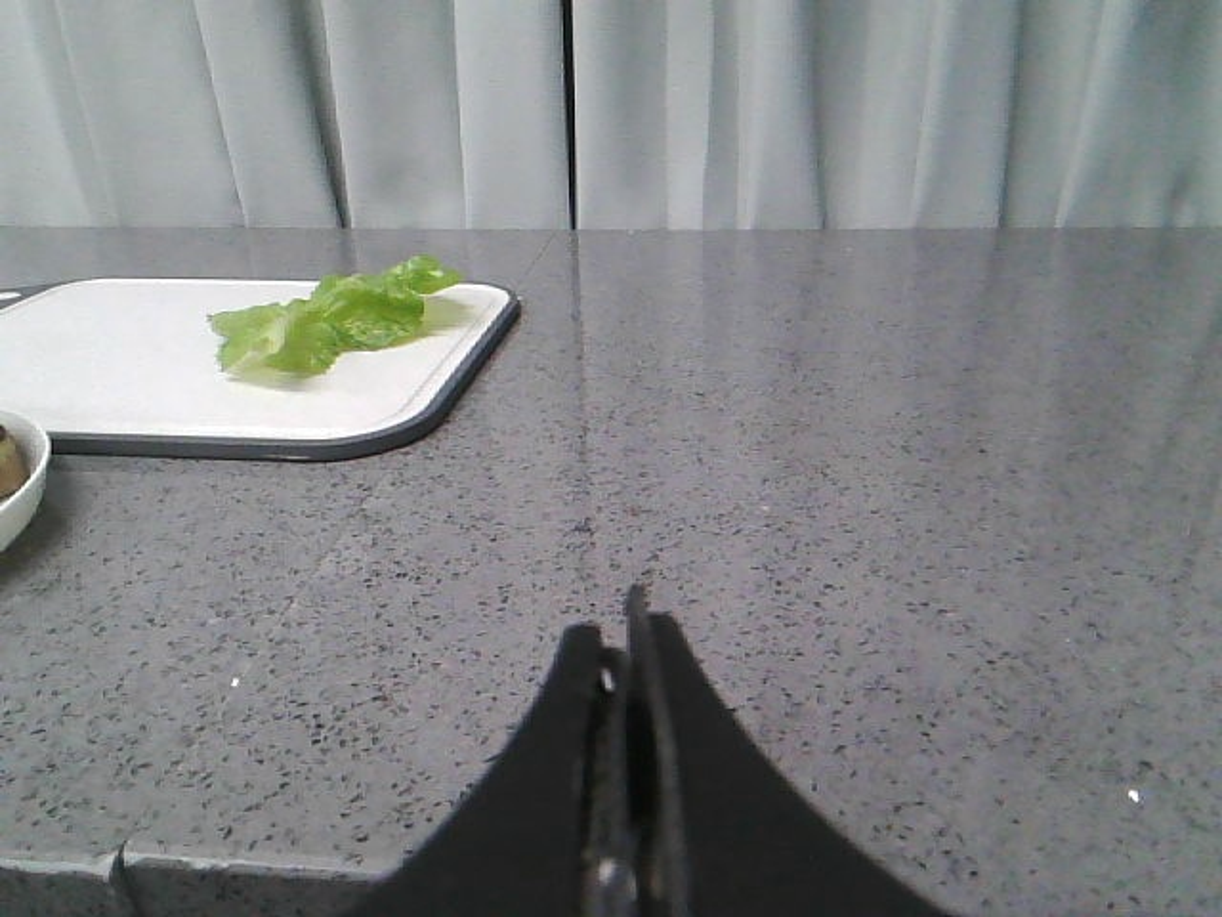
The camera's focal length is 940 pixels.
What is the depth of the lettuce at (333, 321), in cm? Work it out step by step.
Physical span ~ 13.5 cm
Opposite edges: (218, 360), (459, 280)
Apparent span = sqrt((459 - 218)**2 + (360 - 280)**2) = 254 px
Distance = focal length * physical span / apparent span = 940 * 13.5 / 254 = 50.0 cm
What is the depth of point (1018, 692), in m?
0.249
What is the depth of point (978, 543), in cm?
31.7
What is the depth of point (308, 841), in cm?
21.0
